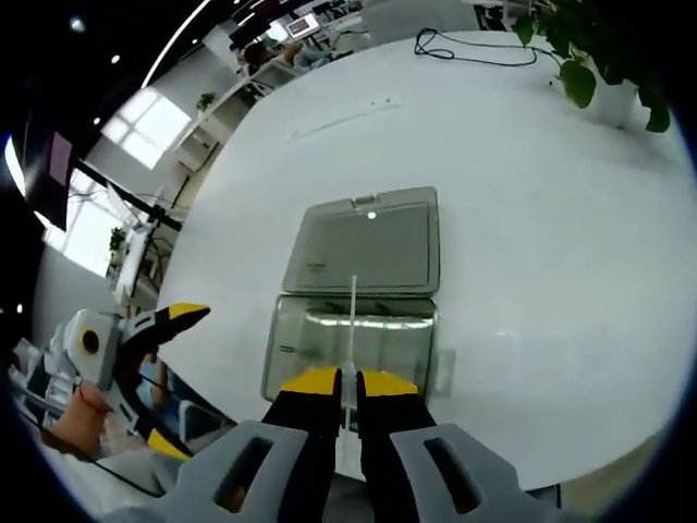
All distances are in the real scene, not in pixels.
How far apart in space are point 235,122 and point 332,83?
11.491ft

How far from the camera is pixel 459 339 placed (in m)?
0.184

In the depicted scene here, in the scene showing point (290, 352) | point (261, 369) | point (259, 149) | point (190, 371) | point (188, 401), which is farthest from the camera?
point (188, 401)

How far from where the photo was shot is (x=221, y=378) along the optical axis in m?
0.298

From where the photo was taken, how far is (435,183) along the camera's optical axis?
255 mm

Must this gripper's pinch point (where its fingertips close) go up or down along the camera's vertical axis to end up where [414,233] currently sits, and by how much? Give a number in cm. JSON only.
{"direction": "up", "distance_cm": 9.4}

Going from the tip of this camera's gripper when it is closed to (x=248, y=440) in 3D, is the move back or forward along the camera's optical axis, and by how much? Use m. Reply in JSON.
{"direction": "back", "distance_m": 0.080}

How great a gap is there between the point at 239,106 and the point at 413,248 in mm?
4292

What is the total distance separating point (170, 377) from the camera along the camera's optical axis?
635 millimetres

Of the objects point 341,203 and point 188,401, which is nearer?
point 341,203

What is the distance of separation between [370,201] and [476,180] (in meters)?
0.132

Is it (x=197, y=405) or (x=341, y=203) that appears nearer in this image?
(x=341, y=203)

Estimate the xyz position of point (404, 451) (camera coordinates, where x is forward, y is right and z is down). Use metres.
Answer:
(0.047, 0.015, 0.051)

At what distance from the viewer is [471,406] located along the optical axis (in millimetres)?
154

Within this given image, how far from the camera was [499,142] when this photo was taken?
0.758ft

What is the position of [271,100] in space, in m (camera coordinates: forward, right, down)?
(0.767, -0.336, -0.718)

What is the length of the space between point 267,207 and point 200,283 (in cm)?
22.5

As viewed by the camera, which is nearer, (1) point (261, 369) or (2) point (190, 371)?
(1) point (261, 369)

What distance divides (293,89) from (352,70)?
0.291m

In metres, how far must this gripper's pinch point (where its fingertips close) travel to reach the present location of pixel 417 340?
0.096

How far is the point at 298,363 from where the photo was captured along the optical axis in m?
0.247

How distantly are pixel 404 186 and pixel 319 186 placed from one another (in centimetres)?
14.2

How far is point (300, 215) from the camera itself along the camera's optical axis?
34.3 centimetres

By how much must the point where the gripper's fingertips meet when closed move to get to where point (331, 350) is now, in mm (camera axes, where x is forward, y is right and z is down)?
(111, -23, 28)

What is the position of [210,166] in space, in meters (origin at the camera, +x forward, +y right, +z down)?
(3.281, -2.465, -1.786)

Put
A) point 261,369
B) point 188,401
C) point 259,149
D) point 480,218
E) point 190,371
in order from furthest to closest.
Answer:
point 188,401, point 259,149, point 190,371, point 261,369, point 480,218

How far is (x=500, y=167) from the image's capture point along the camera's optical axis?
0.220 m
